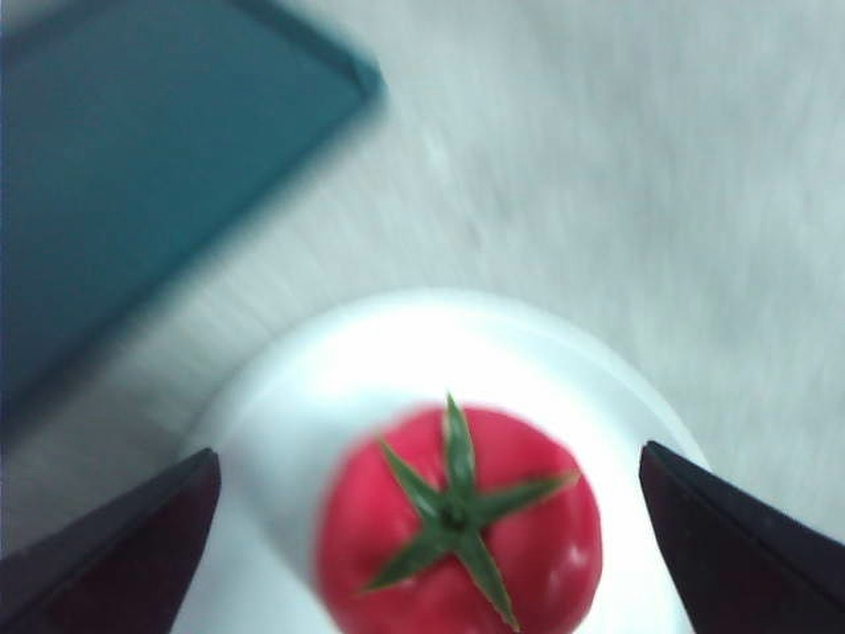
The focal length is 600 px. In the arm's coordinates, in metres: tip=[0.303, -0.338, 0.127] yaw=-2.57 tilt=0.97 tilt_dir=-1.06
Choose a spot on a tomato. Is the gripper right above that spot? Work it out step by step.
Tomato: at (544, 547)
Where the gripper would land: (425, 511)
Gap right in the image ≈ 0.029 m
Gap up in the image ≈ -0.008 m
Image right, in the arm's axes = (cos(yaw), sin(yaw)) = (cos(-2.57), sin(-2.57)) = (-0.841, -0.541)
Image up, in the arm's axes = (-sin(yaw), cos(yaw)) = (0.541, -0.841)
Move = gap right × image right + gap up × image up = 0.029 × (-0.841, -0.541) + (-0.008) × (0.541, -0.841) = (-0.029, -0.009) m
Target = tip + move = (0.303, -0.338) + (-0.029, -0.009) = (0.274, -0.347) m
Length of the move = √((-0.029)² + (-0.009)²) = 0.030 m
Lined up (within 0.02 m)? 0.030 ≥ 0.02, so no
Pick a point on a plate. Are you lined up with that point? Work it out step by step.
Plate: at (379, 357)
Where the gripper would land: (425, 511)
Gap right in the image ≈ -0.015 m
Gap up in the image ≈ 0.074 m
Image right, in the arm's axes = (cos(yaw), sin(yaw)) = (cos(-2.57), sin(-2.57)) = (-0.841, -0.541)
Image up, in the arm's axes = (-sin(yaw), cos(yaw)) = (0.541, -0.841)
Move = gap right × image right + gap up × image up = -0.015 × (-0.841, -0.541) + 0.074 × (0.541, -0.841) = (0.053, -0.054) m
Target = tip + move = (0.303, -0.338) + (0.053, -0.054) = (0.356, -0.392) m
Length of the move = √(0.053² + (-0.054)²) = 0.076 m
Lined up (within 0.02 m)? 0.076 ≥ 0.02, so no
